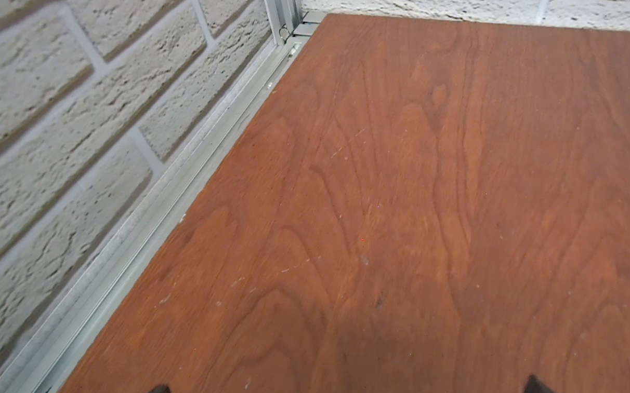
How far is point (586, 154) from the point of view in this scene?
22.3 cm

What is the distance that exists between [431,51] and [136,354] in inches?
12.65

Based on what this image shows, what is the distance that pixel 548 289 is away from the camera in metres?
0.174

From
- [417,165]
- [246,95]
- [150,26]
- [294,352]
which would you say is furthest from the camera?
[246,95]

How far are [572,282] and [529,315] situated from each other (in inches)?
1.25

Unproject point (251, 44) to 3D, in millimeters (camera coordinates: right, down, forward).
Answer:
(-74, -171, 434)

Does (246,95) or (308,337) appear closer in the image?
(308,337)

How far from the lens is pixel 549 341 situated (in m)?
0.159

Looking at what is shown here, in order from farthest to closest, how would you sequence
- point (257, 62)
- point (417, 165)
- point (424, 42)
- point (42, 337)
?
point (257, 62), point (424, 42), point (42, 337), point (417, 165)

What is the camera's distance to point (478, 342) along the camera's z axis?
166mm

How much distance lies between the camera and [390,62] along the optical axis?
1.077ft

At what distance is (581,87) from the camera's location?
26.4 centimetres

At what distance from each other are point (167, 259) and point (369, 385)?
14.5 centimetres

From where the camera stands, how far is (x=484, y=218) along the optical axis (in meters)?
0.208

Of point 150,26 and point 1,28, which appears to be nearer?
point 1,28

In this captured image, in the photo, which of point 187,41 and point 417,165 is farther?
point 187,41

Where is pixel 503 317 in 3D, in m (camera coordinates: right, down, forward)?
(0.097, 0.058, 0.171)

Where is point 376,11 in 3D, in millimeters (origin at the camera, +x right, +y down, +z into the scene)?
(77, -210, 422)

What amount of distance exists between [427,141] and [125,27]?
0.241m

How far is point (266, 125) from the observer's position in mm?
302

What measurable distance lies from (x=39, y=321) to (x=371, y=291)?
0.779 ft

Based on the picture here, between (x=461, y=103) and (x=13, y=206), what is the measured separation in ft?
1.043

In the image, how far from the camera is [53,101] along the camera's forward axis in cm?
24.7
